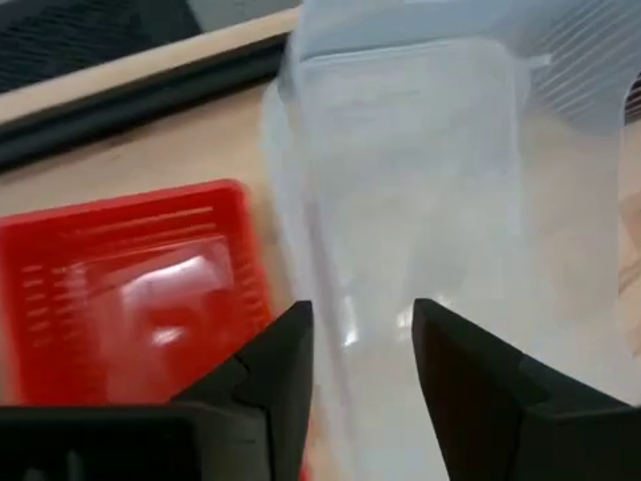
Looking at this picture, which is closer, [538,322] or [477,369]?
[477,369]

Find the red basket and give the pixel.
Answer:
(127, 289)

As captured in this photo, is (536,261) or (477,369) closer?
(477,369)

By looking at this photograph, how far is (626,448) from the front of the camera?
40 mm

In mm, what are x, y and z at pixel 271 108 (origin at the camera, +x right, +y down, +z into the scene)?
(-33, -88, 292)

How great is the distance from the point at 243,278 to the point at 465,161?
7.28 inches

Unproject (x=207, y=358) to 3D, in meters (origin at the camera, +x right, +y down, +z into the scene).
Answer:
(-0.067, 0.070, 0.255)

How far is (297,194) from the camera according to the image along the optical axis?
0.946 ft

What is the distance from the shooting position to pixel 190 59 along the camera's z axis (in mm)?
276

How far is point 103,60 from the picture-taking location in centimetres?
53.9

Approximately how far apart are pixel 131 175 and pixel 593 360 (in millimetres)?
349

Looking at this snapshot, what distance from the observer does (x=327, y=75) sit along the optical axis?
12.01 inches

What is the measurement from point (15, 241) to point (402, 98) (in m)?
0.254

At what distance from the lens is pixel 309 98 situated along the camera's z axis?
0.299 meters

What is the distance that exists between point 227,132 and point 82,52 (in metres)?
0.381

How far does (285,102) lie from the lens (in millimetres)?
295

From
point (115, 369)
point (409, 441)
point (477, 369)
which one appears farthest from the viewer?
point (409, 441)

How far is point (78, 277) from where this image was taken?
0.240 m
